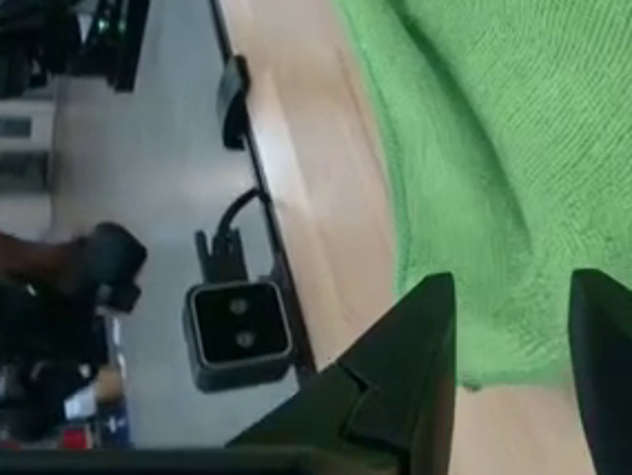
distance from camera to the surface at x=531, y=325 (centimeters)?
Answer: 19.6 cm.
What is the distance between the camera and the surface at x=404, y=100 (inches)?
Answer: 9.4 in.
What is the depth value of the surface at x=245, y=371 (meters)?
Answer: 0.355 m.
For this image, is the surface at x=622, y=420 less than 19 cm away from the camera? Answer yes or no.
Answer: Yes.
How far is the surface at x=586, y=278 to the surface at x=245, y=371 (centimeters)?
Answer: 27.2 cm.
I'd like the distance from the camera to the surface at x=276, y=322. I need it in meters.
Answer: 0.366 m.
